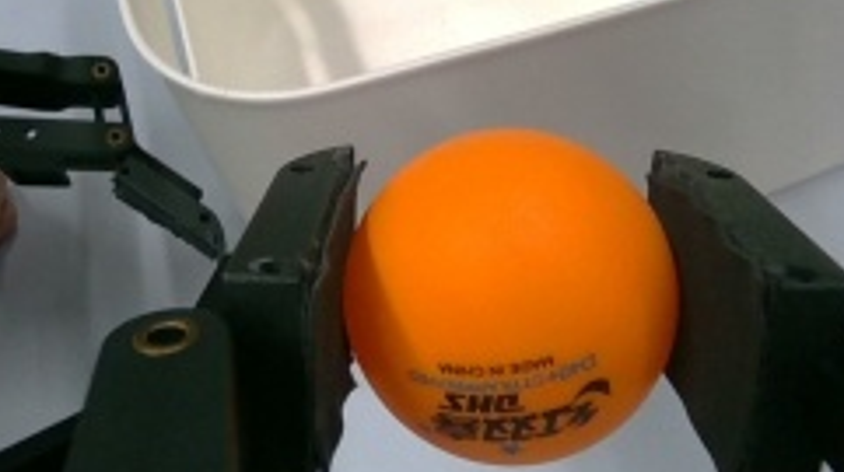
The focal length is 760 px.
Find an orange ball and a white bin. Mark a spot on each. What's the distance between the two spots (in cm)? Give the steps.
Orange ball: at (513, 295), depth ≈ 7.9 cm
White bin: at (597, 64), depth ≈ 16.6 cm
Gap in the image plane ≈ 4.4 cm
Depth gap = 16.6 - 7.9 = 8.7 cm
Straight-line distance = √(gap in the image plane² + depth gap²) = √(4.4² + 8.7²) = 9.7 cm
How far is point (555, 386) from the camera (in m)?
0.080
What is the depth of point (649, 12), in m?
0.154
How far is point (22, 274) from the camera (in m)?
0.296
